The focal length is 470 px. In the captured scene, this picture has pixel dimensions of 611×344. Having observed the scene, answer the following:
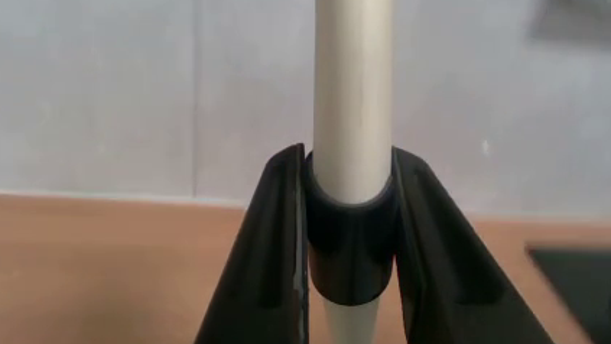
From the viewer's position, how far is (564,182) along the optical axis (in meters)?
0.80

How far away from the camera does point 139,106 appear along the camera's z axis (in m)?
0.63

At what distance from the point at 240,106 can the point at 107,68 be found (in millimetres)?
172

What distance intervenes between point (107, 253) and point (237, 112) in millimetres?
247

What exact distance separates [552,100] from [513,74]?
0.09 metres

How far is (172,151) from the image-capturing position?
26.68 inches

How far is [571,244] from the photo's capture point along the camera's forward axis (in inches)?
30.12

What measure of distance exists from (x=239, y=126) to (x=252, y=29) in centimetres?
13.8

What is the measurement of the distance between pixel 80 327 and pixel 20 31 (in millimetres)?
351

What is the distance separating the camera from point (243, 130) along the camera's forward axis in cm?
67.1

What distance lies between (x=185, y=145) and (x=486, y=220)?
50.2 centimetres

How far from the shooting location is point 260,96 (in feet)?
2.11

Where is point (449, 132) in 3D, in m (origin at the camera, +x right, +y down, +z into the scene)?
(0.216, -0.060, 0.708)

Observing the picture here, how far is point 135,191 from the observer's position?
27.77 inches

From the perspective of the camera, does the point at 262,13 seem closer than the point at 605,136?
Yes

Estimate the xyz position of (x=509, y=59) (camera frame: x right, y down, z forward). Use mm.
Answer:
(280, -154, 651)

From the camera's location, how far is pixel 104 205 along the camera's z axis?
0.64 m

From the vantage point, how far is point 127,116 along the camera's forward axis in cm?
63.9

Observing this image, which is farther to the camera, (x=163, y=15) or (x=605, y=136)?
(x=605, y=136)

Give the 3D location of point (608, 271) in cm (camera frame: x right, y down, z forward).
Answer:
(46.6, 15.2, 71.0)

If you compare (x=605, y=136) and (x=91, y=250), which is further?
(x=605, y=136)
